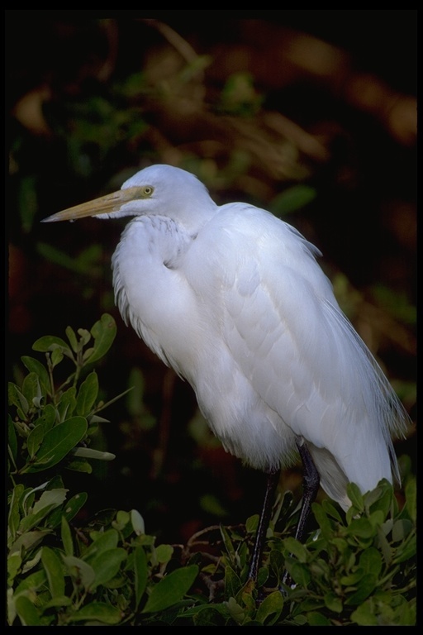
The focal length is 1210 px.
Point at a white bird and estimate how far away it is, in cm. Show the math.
Position in the image: (253, 333)
Endpoints: (127, 181), (372, 489)
Span in the image = √((372 − 127)² + (489 − 181)²) = 394 px
Physical span ≈ 43.0 cm
Distance = focal length × physical span ÷ span in the image = 1210 × 43.0 ÷ 394 = 132.1 cm
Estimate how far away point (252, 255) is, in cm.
130.2
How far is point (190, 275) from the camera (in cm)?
131.8
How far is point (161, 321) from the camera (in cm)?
133.8
